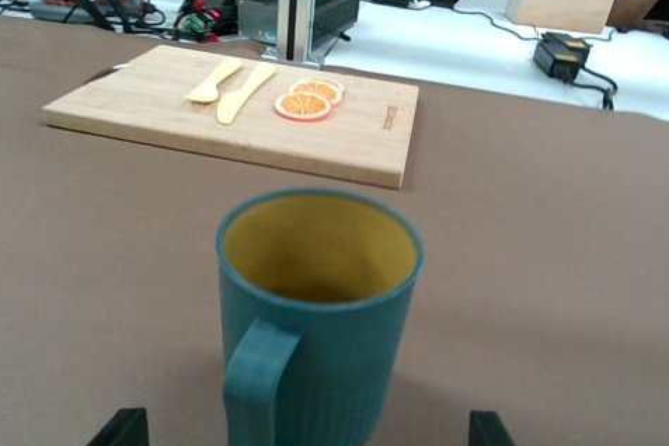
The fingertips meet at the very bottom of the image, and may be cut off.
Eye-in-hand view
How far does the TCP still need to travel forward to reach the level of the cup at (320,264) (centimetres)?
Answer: 9.5
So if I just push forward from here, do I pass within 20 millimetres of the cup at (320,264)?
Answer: no
